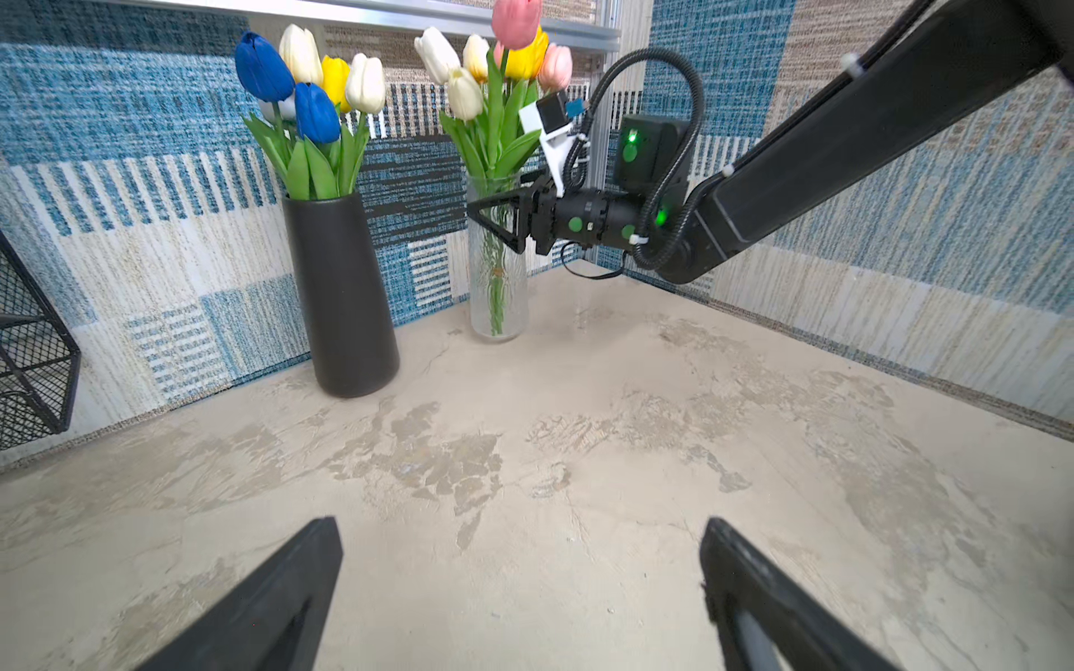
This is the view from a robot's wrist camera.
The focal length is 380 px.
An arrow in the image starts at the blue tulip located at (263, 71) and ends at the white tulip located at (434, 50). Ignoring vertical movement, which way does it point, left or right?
right
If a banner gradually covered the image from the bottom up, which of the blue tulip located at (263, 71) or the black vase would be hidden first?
the black vase
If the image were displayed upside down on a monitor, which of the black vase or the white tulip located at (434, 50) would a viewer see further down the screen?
the white tulip
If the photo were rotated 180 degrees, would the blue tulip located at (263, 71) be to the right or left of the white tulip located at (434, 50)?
right
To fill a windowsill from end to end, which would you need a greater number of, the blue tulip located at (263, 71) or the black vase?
the blue tulip
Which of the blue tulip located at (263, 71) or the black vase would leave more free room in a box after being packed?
the blue tulip
